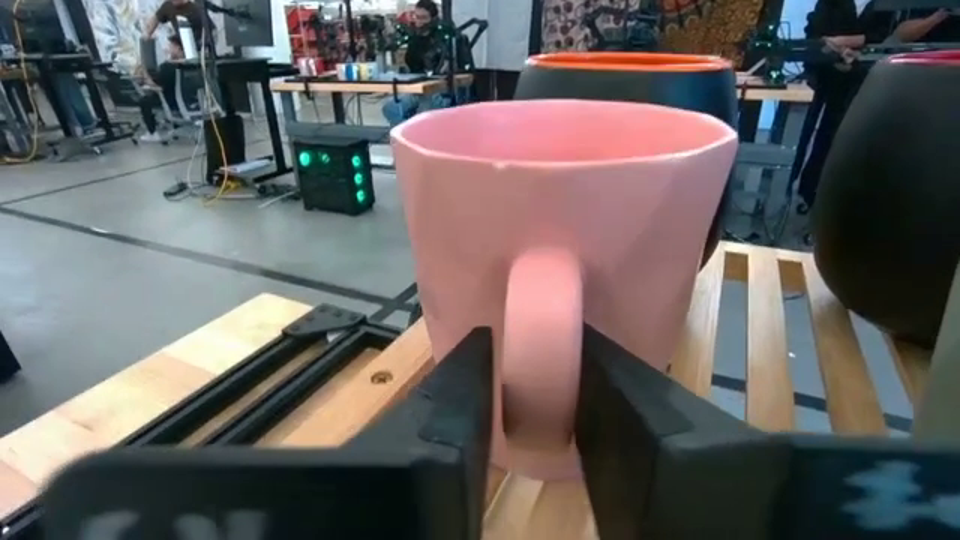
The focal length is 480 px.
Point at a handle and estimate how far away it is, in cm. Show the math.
Location: (545, 285)
Endpoints: (535, 449), (548, 247)
Apparent size = √((548 - 535)² + (449 - 247)²) = 202 px
Actual size ≈ 3.9 cm
Distance = focal length · actual size / apparent size = 480 · 3.9 / 202 = 9.3 cm
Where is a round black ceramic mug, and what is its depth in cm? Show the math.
Location: (885, 219)
Endpoints: (885, 60), (885, 329)
Apparent size = 329 - 60 = 269 px
Actual size ≈ 10.2 cm
Distance = focal length · actual size / apparent size = 480 · 10.2 / 269 = 18.2 cm
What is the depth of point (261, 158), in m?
3.96
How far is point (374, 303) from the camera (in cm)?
221.9
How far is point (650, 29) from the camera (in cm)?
295.8
